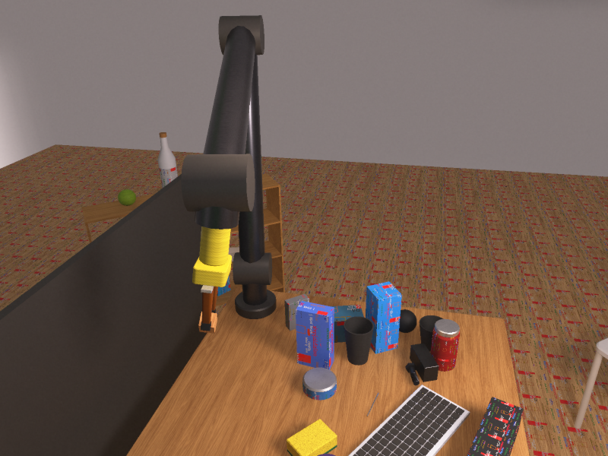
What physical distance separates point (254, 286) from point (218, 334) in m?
0.174

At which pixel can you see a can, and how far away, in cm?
(319, 384), 122.8 cm

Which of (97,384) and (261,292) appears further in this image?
(261,292)

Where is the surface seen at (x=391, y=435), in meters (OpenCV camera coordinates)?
(0.192, 0.458, 1.107)

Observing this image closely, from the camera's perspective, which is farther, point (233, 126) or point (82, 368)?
point (82, 368)

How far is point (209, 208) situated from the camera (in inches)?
32.79

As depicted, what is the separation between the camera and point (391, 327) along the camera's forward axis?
1.350 m

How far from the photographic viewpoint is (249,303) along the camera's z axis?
1532 millimetres

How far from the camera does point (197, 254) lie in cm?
160.2

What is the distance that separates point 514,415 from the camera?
42.77 inches

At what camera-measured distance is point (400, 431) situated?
44.13 inches

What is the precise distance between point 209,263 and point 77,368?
0.437 meters

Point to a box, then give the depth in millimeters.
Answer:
(424, 362), 1270 millimeters

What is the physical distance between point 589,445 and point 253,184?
6.991ft

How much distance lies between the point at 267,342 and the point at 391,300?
37.7 centimetres

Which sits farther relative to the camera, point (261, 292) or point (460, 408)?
point (261, 292)

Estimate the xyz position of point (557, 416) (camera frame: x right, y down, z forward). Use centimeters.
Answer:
(117.9, 87.9, 233.7)

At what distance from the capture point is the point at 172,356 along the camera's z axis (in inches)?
58.60

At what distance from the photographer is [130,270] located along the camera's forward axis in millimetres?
1229

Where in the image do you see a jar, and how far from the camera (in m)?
[445, 343], 1.262 m
